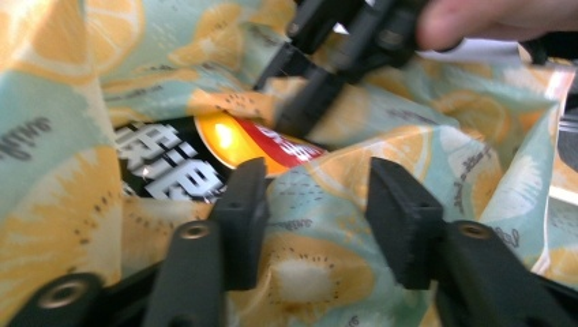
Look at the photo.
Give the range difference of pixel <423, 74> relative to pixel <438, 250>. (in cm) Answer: Along the optical axis, pixel <423, 74> is offset behind pixel <438, 250> by 8.1 centimeters.
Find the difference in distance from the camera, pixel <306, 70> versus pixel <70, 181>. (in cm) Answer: Along the optical axis, pixel <306, 70> lies beyond pixel <70, 181> by 8.8 centimeters.
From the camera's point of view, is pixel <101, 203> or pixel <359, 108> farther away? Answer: Looking at pixel <359, 108> and pixel <101, 203>, the one further back is pixel <359, 108>.
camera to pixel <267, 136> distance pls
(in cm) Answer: The depth of pixel <267, 136> is 12.7 centimeters.
